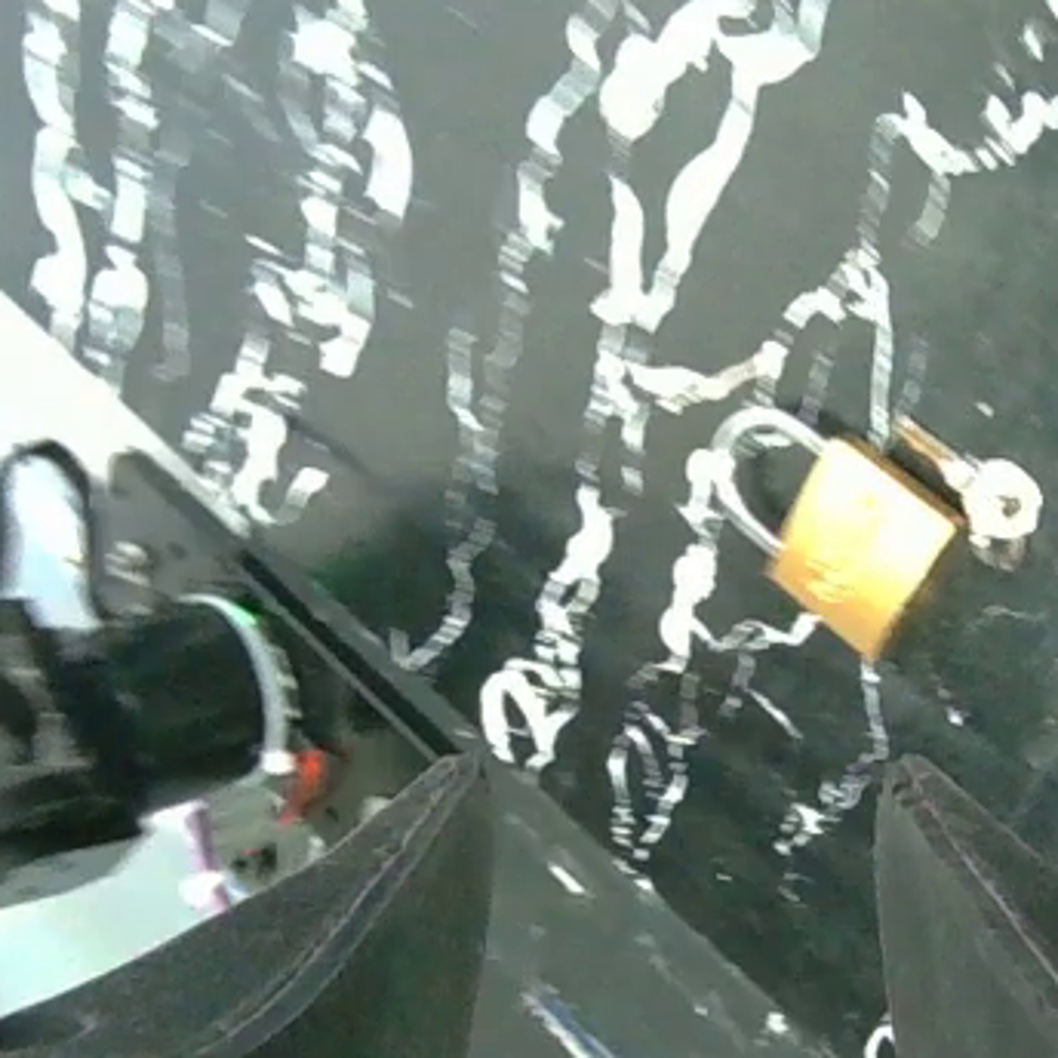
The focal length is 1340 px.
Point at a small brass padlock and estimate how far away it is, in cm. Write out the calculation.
Pixel: (871, 527)
Edge pixels: (773, 578), (871, 447)
Apparent size = √((871 − 773)² + (578 − 447)²) = 164 px
Real size ≈ 3.6 cm
Depth = focal length × real size ÷ apparent size = 1340 × 3.6 ÷ 164 = 29.4 cm
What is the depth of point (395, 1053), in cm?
10.0
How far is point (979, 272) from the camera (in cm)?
25.5
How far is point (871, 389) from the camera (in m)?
0.277
